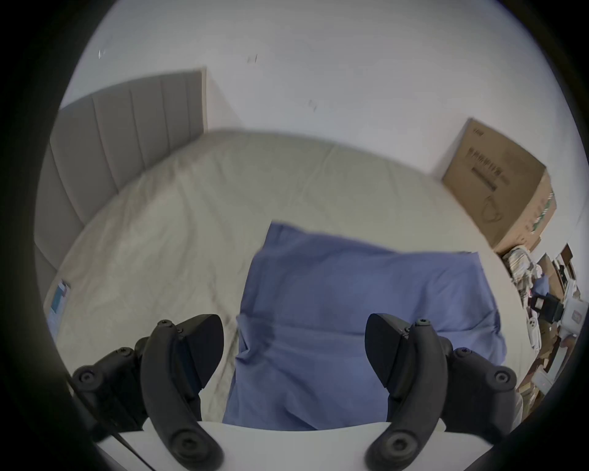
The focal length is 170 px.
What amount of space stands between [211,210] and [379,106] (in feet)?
2.98

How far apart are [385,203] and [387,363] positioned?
0.48 metres

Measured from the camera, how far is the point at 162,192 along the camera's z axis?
364mm

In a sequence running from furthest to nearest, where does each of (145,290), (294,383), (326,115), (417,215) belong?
1. (326,115)
2. (417,215)
3. (145,290)
4. (294,383)

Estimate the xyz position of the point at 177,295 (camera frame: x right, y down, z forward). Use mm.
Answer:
(-175, 89, 212)

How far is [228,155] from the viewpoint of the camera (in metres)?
0.54

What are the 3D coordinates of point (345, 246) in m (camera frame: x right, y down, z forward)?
(0.096, 0.019, 0.318)

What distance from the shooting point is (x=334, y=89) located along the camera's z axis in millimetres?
631

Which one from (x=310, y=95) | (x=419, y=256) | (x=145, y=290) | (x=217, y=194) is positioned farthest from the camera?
(x=310, y=95)

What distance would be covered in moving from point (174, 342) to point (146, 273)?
0.875 feet

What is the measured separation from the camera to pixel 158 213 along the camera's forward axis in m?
0.31

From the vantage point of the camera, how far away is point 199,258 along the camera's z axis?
0.26m

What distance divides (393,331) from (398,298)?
0.23 metres

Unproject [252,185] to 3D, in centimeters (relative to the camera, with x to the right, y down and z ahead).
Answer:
(-10.8, -12.8, 41.8)

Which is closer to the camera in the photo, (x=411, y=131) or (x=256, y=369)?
(x=256, y=369)

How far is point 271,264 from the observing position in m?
0.27

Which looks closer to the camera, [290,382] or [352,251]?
[290,382]

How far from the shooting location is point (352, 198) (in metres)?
0.44

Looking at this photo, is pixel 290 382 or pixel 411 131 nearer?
pixel 290 382

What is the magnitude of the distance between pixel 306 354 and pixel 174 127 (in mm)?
886

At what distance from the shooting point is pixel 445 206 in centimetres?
56.4

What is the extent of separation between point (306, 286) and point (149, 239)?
0.31m

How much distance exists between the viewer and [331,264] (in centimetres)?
28.6
